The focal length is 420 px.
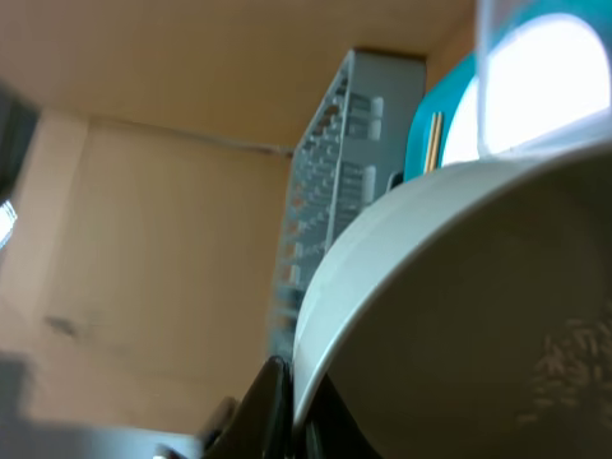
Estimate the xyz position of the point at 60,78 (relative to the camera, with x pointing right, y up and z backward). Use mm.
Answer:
(-505, 311, -828)

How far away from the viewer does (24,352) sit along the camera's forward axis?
1.07 metres

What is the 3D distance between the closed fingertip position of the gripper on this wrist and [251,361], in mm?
1103

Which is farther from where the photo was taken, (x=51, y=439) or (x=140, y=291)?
(x=51, y=439)

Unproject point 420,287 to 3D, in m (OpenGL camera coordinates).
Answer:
(0.033, -0.017, -0.121)

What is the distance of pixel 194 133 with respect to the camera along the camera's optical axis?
3.679 ft

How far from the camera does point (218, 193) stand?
118.6 cm

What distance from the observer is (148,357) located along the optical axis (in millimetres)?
1095

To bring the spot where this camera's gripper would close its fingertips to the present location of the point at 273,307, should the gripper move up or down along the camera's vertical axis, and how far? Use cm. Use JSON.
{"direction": "down", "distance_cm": 14.9}

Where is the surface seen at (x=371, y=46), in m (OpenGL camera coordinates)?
(0.089, 0.248, -0.561)

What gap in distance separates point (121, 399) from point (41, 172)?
66.1 centimetres

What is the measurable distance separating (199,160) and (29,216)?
1.599 feet

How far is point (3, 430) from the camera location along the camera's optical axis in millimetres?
2635

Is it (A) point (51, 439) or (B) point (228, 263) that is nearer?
(B) point (228, 263)

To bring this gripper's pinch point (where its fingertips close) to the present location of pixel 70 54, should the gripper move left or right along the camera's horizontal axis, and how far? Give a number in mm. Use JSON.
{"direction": "left", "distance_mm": 410}

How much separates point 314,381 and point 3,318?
1.31 m

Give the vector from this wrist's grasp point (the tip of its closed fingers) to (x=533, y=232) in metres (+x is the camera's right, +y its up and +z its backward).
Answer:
(0.069, 0.033, -0.025)

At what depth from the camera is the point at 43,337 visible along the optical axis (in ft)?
3.52

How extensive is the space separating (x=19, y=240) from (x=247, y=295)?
0.64 metres

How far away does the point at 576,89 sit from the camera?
266 mm

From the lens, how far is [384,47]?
0.56m

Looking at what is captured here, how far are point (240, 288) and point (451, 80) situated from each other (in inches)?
33.40

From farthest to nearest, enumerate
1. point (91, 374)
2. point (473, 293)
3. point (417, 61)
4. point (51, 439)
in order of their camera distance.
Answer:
point (51, 439), point (91, 374), point (417, 61), point (473, 293)

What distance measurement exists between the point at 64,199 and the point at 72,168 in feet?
0.29

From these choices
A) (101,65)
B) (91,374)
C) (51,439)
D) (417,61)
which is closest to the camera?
(417,61)

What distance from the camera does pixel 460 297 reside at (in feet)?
0.41

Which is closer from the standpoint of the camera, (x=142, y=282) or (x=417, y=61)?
(x=417, y=61)
